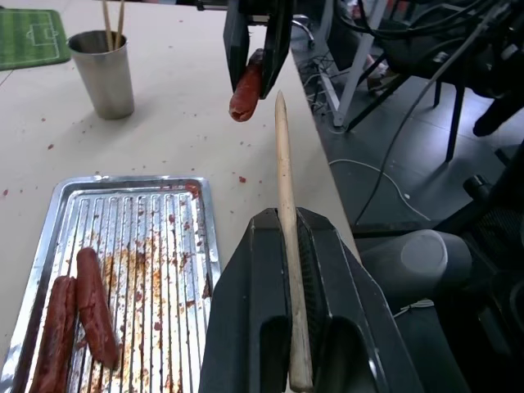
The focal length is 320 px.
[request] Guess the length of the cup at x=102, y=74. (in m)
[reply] About 0.101 metres
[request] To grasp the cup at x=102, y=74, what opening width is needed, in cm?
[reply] About 5.0 centimetres
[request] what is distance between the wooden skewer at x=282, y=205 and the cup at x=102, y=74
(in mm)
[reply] About 338 millimetres
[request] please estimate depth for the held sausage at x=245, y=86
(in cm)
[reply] About 19.7 centimetres
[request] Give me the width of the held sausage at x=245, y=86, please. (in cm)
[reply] About 1.4 centimetres
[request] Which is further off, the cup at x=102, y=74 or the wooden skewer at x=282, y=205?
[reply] The cup
